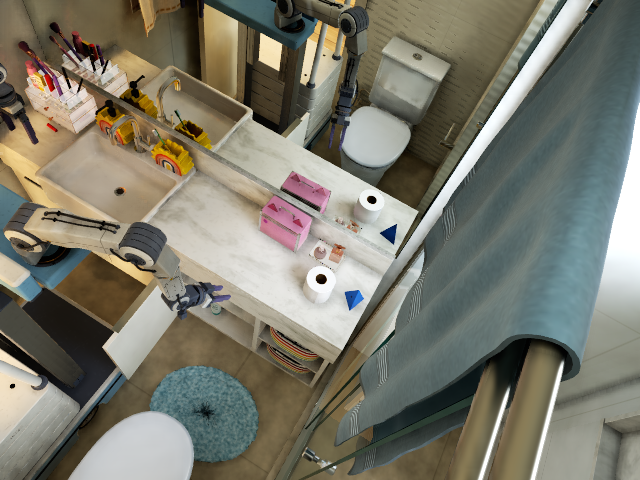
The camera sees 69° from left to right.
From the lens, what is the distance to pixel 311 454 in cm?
121.1

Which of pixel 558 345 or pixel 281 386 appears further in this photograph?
pixel 281 386

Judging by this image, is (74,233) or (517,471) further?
(74,233)

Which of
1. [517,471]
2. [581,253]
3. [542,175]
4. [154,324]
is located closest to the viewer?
[517,471]

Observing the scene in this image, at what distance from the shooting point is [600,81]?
1.532 ft

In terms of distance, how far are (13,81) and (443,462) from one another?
2.518m

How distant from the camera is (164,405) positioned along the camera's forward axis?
7.177ft

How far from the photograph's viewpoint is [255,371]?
7.701 ft

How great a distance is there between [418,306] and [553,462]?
50.30 inches

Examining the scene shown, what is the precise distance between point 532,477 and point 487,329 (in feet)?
0.418

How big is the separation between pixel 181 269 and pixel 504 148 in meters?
1.378

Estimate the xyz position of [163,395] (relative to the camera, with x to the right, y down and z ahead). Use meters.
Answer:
(-0.743, 0.739, 2.214)

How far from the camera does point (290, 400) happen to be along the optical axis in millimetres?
2305

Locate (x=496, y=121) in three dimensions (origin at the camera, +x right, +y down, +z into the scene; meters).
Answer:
(0.415, -0.278, 1.095)

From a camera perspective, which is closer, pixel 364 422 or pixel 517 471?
pixel 517 471

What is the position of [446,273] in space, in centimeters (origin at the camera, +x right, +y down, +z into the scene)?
(20.2, 5.3, 74.4)

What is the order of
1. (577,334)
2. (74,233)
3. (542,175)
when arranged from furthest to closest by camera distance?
1. (74,233)
2. (542,175)
3. (577,334)

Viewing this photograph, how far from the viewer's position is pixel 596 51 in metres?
0.568

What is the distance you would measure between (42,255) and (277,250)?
777mm

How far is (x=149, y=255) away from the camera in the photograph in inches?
43.62

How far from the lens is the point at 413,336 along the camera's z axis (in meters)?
0.667

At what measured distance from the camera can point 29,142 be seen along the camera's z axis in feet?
6.003

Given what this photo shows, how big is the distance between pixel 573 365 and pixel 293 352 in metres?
1.726
